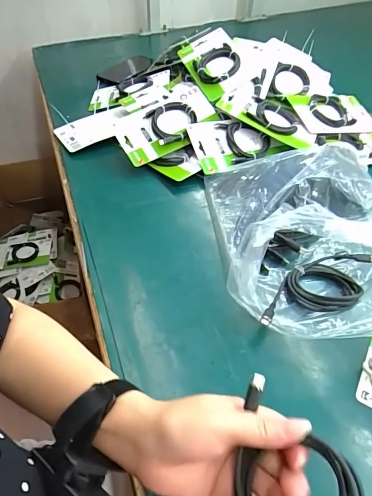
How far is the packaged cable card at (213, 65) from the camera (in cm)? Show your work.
Opposite edges: (189, 41), (224, 92)
Real size ≈ 12.0 cm
Size in pixels = √((224 − 189)² + (92 − 41)²) = 62 px
Focal length ≈ 370 px
Distance from the camera = focal length × real size / size in pixels = 370 × 12.0 / 62 = 71.6 cm
